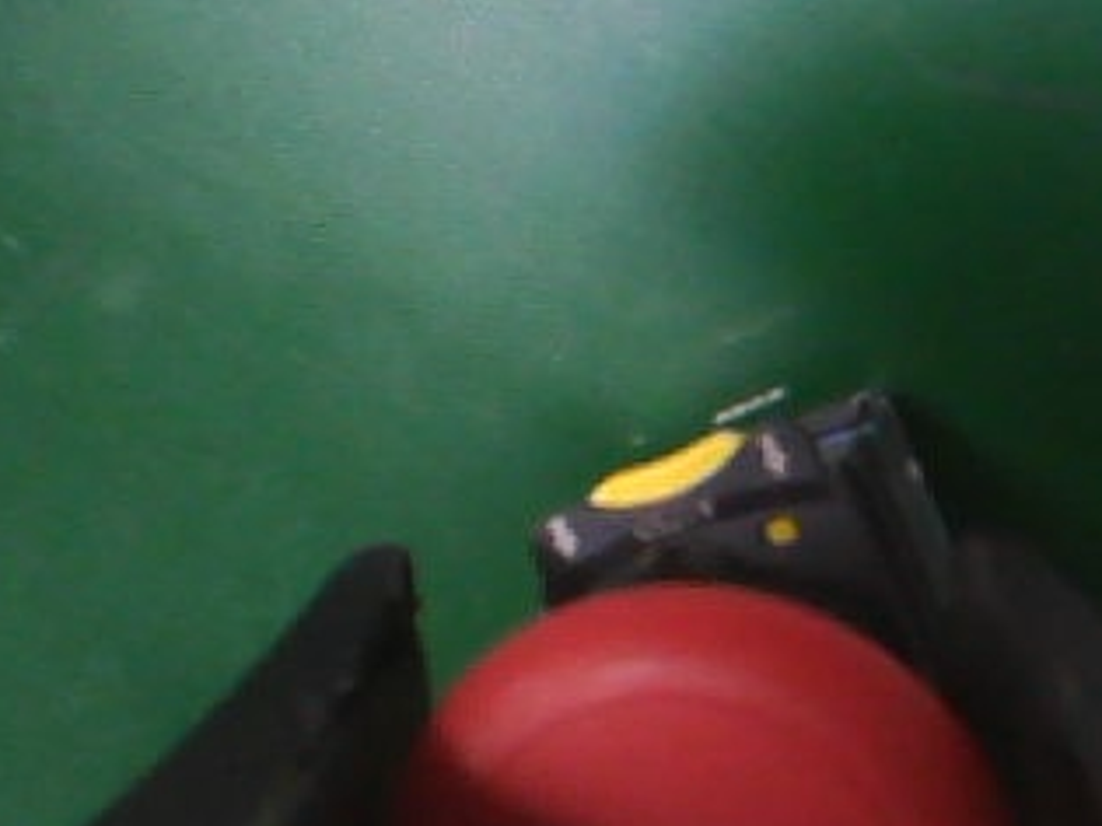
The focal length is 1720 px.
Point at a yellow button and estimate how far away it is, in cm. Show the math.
Location: (683, 467)
Edge pixels: (597, 504), (740, 446)
Span in pixels = √((740 − 597)² + (504 − 446)²) = 154 px
True span ≈ 1.2 cm
Distance = focal length × true span ÷ span in pixels = 1720 × 1.2 ÷ 154 = 13.4 cm
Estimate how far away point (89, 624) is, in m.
0.178
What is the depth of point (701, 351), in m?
0.169
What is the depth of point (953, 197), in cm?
16.5
